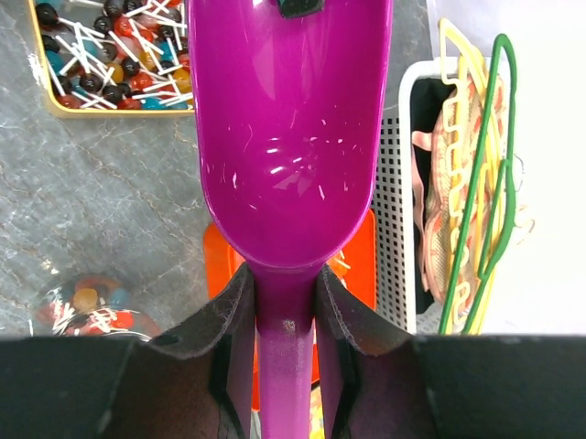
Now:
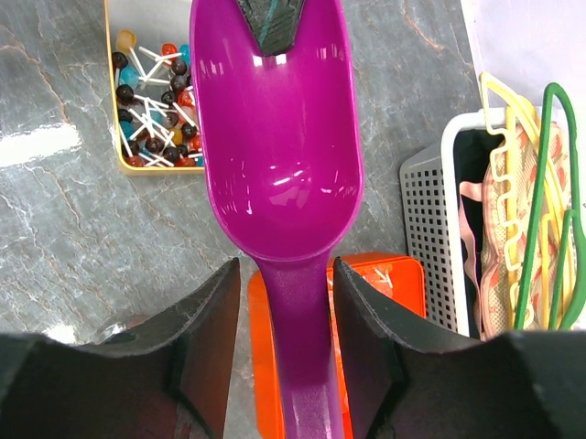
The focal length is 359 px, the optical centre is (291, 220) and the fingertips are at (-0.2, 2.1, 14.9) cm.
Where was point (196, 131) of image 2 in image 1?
[139, 68]
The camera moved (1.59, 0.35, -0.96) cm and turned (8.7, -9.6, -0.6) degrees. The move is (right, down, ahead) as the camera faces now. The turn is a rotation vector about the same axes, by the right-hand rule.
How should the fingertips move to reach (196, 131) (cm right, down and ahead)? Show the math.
Match in image 1: (139, 68)
Lens distortion: small, but the shift is too small to rely on once the turn is undone
Depth by eye ≈ 32.0 cm
Right of the camera = (x - centre x) · depth / focal length = (196 - 291) · 32.0 / 359 = -8.5 cm
Down from the camera = (y - centre y) · depth / focal length = (131 - 220) · 32.0 / 359 = -7.9 cm
From the fingertips = (right, down, depth) - fingertips = (-8.5, -7.9, 32.0) - (-0.2, 2.1, 14.9) = (-8.3, -10.0, 17.1) cm
Would closing now pinch that exact spot? no
